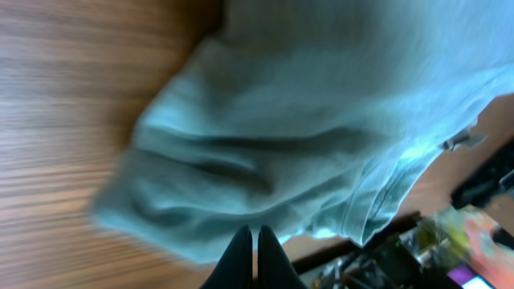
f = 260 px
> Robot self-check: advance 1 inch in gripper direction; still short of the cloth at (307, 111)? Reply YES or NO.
YES
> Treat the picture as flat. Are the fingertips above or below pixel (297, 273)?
above
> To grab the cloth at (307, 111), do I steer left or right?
right
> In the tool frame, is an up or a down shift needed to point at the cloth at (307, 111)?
up
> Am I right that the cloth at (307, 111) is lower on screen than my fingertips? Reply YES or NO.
NO
